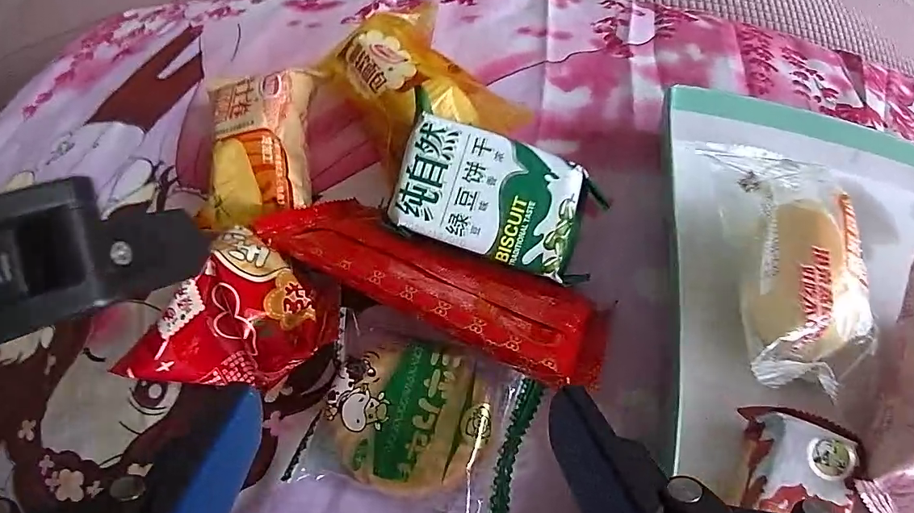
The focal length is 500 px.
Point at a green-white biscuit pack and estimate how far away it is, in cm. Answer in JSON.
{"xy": [489, 197], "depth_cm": 16.5}
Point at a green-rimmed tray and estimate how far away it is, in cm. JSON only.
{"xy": [683, 267], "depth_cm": 14.6}
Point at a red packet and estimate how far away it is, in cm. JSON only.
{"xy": [231, 326], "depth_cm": 14.7}
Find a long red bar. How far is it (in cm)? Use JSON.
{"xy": [457, 302], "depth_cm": 14.7}
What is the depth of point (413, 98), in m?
0.189
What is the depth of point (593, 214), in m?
0.193
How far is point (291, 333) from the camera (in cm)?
14.5
